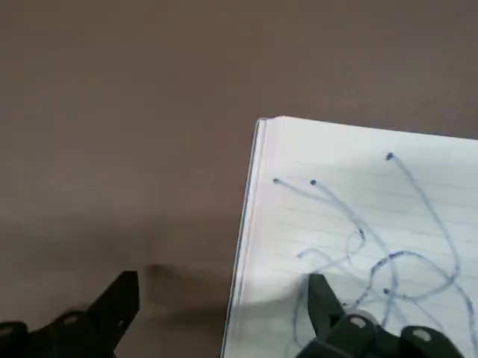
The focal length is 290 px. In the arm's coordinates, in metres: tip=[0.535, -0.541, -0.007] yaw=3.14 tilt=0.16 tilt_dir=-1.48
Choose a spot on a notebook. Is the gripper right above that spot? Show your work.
Notebook: pixel (369, 208)
Going straight down, the gripper lands at: (225, 276)
Error right in the image ~ 0.073 m
Error up in the image ~ 0.037 m
Image right, in the arm's axes = (cos(yaw), sin(yaw)) = (cos(3.14), sin(3.14)) = (-1.000, 0.002)
Image up, in the arm's axes = (-sin(yaw), cos(yaw)) = (-0.002, -1.000)
Move = error right * image right + error up * image up = 0.073 * (-1.000, 0.002) + 0.037 * (-0.002, -1.000) = (-0.073, -0.037) m
New position = tip + move = (0.535, -0.541) + (-0.073, -0.037) = (0.462, -0.578) m
Distance to move = sqrt((-0.073)**2 + (-0.037)**2) = 0.082 m
Lined up (within 0.02 m)? 0.082 >= 0.02, so no
